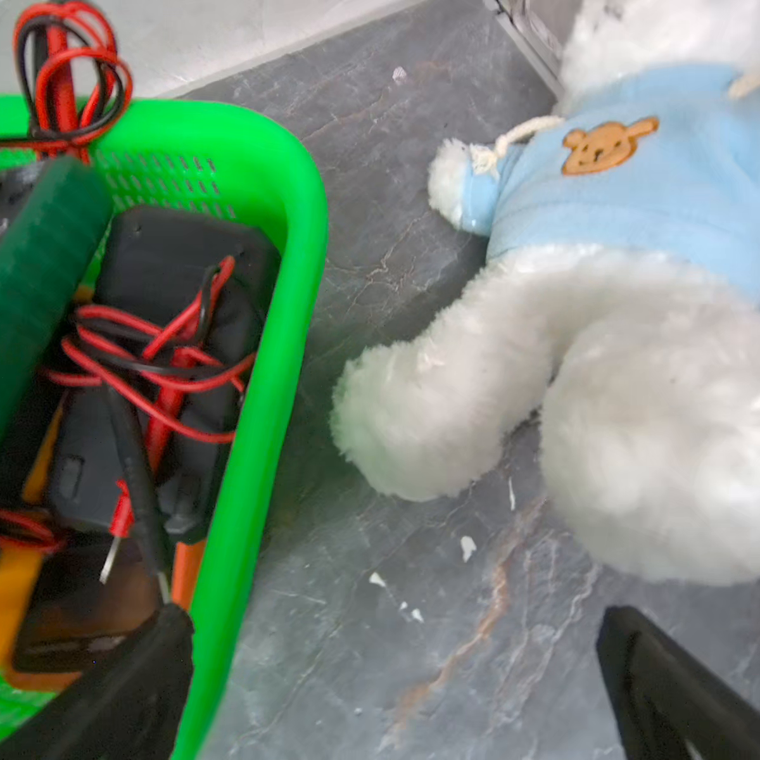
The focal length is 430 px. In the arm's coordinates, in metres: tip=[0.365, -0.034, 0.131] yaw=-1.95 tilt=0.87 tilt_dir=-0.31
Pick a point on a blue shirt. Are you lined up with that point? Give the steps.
Blue shirt: at (636, 209)
Spot straight below the gripper: (427, 599)
Error right in the image ≈ 0.089 m
Error up in the image ≈ 0.136 m
Image right, in the arm's axes = (cos(yaw), sin(yaw)) = (cos(-1.95), sin(-1.95)) = (-0.370, -0.929)
Image up, in the arm's axes = (-sin(yaw), cos(yaw)) = (0.929, -0.370)
Move = error right · image right + error up · image up = 0.089 · (-0.370, -0.929) + 0.136 · (0.929, -0.370) = (0.093, -0.133) m
Goal = tip + move = (0.365, -0.034) + (0.093, -0.133) = (0.458, -0.167) m
Distance to move = √(0.093² + (-0.133)²) = 0.162 m
Lined up (within 0.02 m)? 0.162 ≥ 0.02, so no
